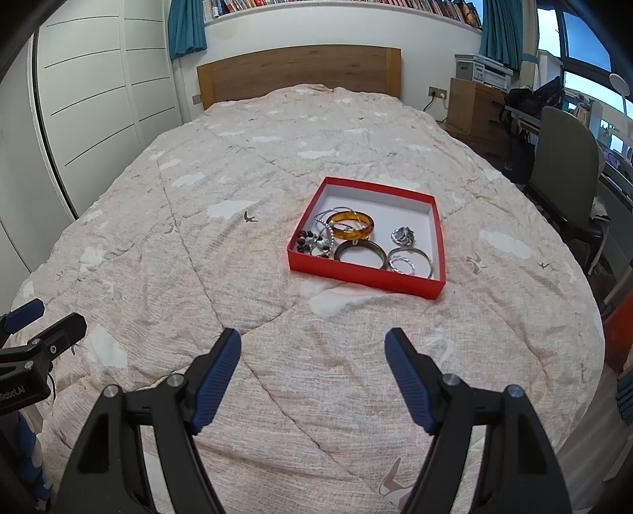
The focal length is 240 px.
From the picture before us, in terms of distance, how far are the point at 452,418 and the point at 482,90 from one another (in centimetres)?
193.8

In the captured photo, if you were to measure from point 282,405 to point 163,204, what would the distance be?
514 mm

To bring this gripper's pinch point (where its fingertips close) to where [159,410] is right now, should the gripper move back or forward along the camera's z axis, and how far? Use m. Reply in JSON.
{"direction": "back", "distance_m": 0.076}

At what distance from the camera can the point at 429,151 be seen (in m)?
0.660

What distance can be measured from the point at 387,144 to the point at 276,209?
1.718 ft

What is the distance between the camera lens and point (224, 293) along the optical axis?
0.307 meters

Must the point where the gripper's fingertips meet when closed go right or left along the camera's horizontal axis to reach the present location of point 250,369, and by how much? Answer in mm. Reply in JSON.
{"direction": "left", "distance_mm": 68}

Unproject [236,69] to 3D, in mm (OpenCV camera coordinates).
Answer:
(-586, -1503, 1333)

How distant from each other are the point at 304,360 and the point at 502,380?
0.756ft

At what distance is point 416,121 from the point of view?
3.008 ft

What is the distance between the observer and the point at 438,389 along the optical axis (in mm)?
66

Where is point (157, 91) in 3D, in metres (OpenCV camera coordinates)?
(-1.180, -1.329, 1.192)

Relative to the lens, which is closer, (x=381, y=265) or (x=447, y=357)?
(x=447, y=357)

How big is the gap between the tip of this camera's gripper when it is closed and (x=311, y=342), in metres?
0.127

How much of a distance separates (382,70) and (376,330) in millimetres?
1898

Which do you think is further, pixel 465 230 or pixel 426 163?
pixel 426 163

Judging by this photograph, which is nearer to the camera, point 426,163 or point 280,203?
point 280,203

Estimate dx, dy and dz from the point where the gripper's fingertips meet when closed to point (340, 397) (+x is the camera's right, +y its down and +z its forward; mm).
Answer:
(25, 87, 75)

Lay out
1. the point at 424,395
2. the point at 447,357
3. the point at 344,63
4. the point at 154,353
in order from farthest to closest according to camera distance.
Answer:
the point at 344,63
the point at 154,353
the point at 447,357
the point at 424,395

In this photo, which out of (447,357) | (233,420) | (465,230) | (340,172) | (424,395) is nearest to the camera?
(424,395)

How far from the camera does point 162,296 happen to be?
0.314 meters

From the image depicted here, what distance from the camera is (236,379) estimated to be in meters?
0.228

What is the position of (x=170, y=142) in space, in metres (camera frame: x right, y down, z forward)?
(-0.700, -0.609, 0.931)

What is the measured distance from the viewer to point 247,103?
4.174 feet

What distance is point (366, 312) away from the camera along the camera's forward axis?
0.268m

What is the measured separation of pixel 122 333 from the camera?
10.43 inches

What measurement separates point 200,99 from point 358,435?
7.585 feet
